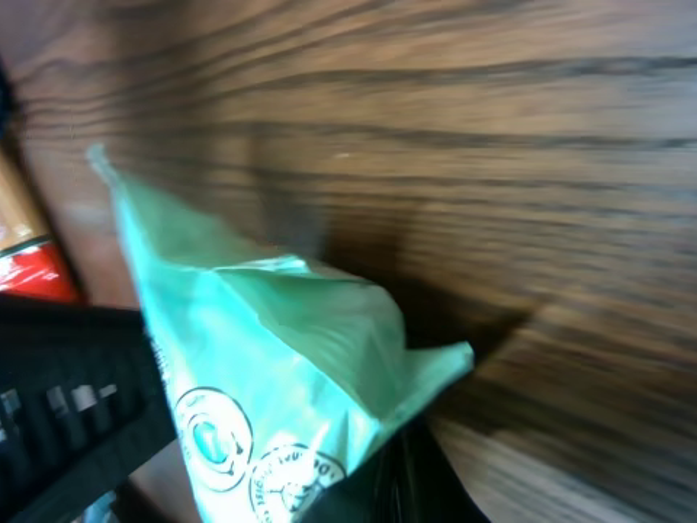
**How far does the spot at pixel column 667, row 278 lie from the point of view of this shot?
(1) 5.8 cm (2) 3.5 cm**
(1)

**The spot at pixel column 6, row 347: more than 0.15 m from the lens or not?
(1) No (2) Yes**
(1)

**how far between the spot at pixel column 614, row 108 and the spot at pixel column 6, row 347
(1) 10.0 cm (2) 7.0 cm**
(1)

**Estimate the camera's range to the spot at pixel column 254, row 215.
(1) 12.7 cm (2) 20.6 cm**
(1)

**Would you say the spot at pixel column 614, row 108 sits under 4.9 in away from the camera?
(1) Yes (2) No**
(1)

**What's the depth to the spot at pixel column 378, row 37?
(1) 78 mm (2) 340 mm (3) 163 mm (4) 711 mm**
(1)

